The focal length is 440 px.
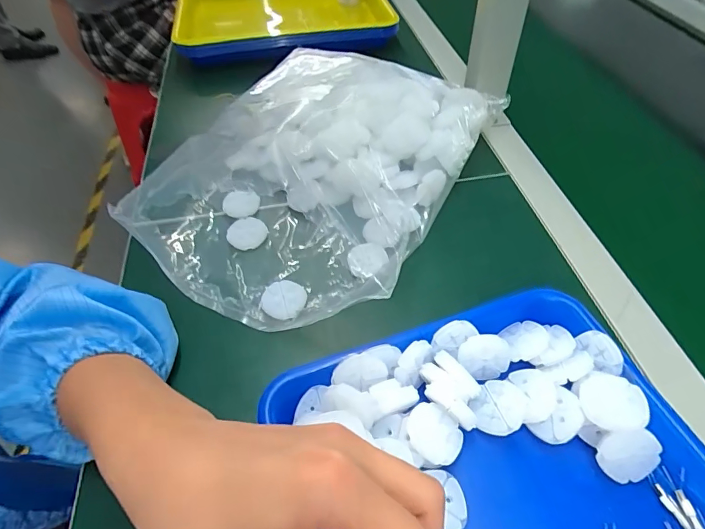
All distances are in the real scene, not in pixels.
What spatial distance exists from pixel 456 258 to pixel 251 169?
0.815ft

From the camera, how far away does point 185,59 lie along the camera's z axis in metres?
0.655

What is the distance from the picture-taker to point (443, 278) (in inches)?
16.42

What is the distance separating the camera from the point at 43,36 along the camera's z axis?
207.2 centimetres

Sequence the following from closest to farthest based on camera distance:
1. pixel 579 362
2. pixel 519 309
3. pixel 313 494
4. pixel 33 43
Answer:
pixel 313 494 < pixel 579 362 < pixel 519 309 < pixel 33 43

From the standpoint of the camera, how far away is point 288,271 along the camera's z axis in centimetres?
39.8

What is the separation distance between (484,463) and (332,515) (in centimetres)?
13.6

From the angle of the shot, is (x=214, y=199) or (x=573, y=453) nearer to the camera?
(x=573, y=453)

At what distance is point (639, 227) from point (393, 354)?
49.3 centimetres

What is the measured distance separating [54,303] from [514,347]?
1.002 ft

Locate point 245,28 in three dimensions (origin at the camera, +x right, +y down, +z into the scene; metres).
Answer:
(-0.218, -0.481, 0.897)

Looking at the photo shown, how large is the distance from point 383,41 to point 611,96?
0.359 metres

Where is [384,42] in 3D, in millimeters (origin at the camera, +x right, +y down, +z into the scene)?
(51, -360, 711)

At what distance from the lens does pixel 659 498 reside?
0.259 m

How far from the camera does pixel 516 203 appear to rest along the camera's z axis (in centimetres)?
45.2

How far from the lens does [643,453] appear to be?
0.260 metres

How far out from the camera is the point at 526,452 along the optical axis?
10.79 inches

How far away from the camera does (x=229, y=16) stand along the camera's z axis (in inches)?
34.16

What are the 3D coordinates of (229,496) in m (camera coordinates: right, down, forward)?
(-0.049, 0.093, 0.176)

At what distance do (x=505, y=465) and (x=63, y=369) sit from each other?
271mm

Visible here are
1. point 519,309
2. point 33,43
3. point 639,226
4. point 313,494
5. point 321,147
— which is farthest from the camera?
point 33,43

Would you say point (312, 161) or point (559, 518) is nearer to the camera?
point (559, 518)

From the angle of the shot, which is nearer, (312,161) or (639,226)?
(312,161)
